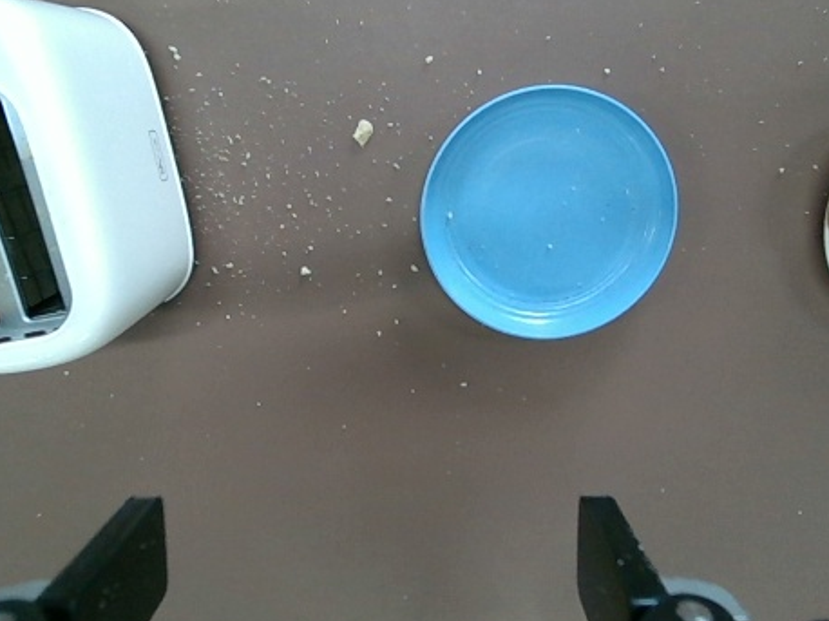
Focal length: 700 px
Determine the left-right offset of the toaster seen at (x=89, y=165) from the fingertips. [centimeters] Reply in plain English.
=> Should be 18.2 centimetres to the left.
Estimate how far from the lens the toaster seen at (x=89, y=165) is. [centimeters] Reply in plain English.
=> Maybe 40.8 centimetres.
In the wrist-mounted camera's picture, how far above or below the tool's aim does the toaster seen at (x=89, y=165) appear? [centimeters] Reply in plain English.
=> That's 8.8 centimetres up, gripper frame.
